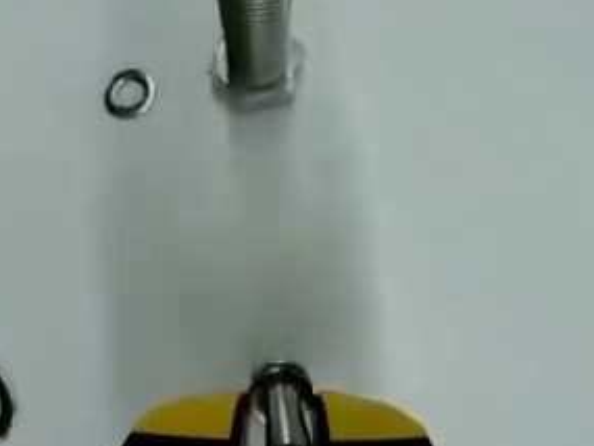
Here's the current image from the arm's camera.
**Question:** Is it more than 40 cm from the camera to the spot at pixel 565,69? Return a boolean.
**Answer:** false

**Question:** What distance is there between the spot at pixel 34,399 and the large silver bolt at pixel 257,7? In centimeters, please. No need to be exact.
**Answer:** The actual distance between the spot at pixel 34,399 and the large silver bolt at pixel 257,7 is close to 15 cm.

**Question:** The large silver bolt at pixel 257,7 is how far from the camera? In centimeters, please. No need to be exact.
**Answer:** The distance from the camera to the large silver bolt at pixel 257,7 is 10 cm.

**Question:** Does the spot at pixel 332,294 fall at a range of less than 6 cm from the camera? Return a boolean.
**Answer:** false

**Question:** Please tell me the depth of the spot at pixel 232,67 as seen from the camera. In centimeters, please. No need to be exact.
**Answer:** Measured from the camera, the spot at pixel 232,67 is 13 cm away.

